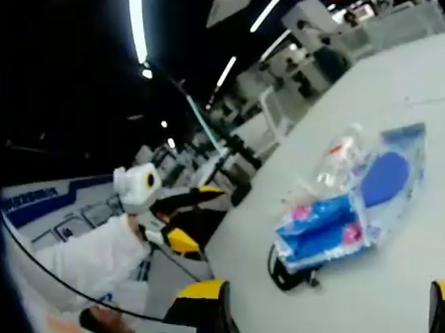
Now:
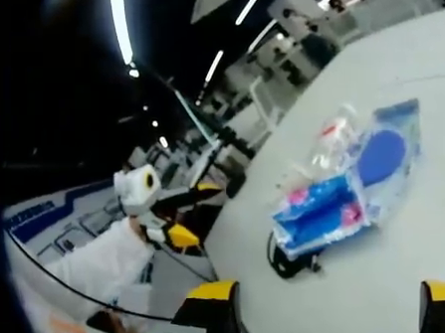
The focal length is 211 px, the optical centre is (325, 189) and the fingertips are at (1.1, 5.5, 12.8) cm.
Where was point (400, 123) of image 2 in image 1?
[406, 146]
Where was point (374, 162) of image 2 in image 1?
[378, 184]
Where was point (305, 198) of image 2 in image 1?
[308, 214]
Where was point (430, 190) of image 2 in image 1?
[431, 214]
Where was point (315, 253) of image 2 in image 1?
[314, 269]
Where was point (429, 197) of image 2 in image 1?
[429, 221]
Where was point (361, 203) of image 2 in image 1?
[362, 223]
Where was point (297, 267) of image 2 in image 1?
[296, 281]
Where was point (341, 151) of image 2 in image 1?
[347, 170]
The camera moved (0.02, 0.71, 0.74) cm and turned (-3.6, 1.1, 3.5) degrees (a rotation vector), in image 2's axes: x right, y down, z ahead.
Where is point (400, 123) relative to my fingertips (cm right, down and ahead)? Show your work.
In image 1: (406, 146)
Lens distortion: small
With the camera's turn undone = (406, 146) rotated by (3.6, -1.1, -3.5) degrees = (399, 128)
Disparity in y = 128 - 123 = 5 px, too small to triangulate
Depth ~ 30.7 cm
Right of the camera ~ 11.9 cm
Down from the camera ~ -10.4 cm
From the fingertips = (right, down, depth) - fingertips = (11.9, -10.4, 30.7) - (1.1, 5.5, 12.8) = (10.8, -15.9, 17.9) cm
Between the fingers? no
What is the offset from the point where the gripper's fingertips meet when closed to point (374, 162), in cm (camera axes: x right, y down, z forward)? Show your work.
In image 1: (378, 184)
Lens distortion: small
With the camera's turn undone = (378, 184) rotated by (3.6, -1.1, -3.5) degrees = (373, 168)
Disparity in y = 168 - 162 = 6 px, too small to triangulate
Depth ~ 29.7 cm
Right of the camera ~ 7.2 cm
Down from the camera ~ -3.9 cm
From the fingertips = (right, down, depth) - fingertips = (7.2, -3.9, 29.7) - (1.1, 5.5, 12.8) = (6.1, -9.4, 16.9) cm
Between the fingers? no
